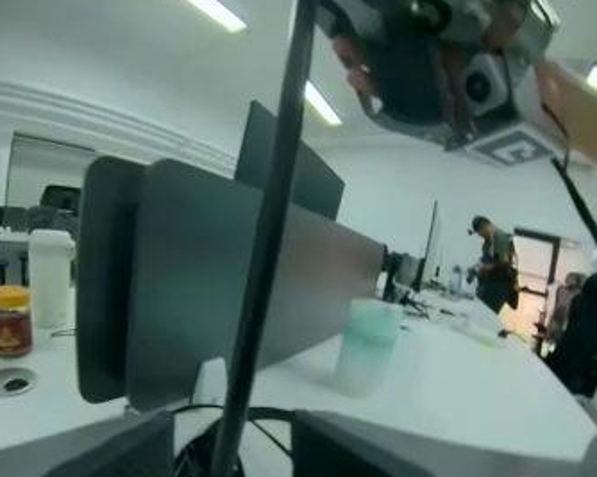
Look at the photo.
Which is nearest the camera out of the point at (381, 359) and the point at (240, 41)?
the point at (381, 359)
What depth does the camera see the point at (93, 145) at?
8.2 feet
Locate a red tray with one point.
I can't find the red tray in this picture.
